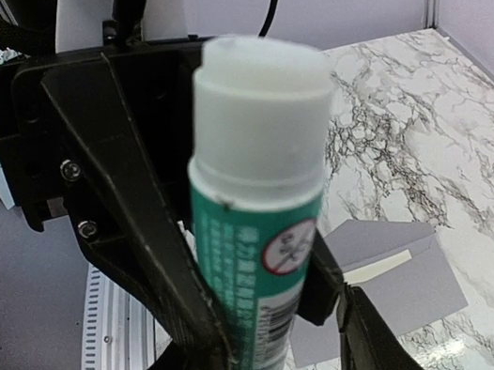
Tell me whether the green-and-white glue stick near (262,90) needs to go down or up in the image to reach the envelope near (416,293).
A. down
B. up
A. down
Which lateral direction should the end effector move to line up with the envelope near (416,293)?
A. right
B. left
A. right
If the robot picked up the green-and-white glue stick near (262,90), would it need to carry it left or right to reach the envelope near (416,293)?
A. right
B. left
A. right
Moving the gripper 4 inches ahead, are its fingertips left short of the envelope near (416,293)?
A. Yes
B. No
A. Yes
Is the green-and-white glue stick near (262,90) supposed to come closer to the camera or go farther from the camera to get to the envelope near (416,293)?
A. farther
B. closer
A. farther
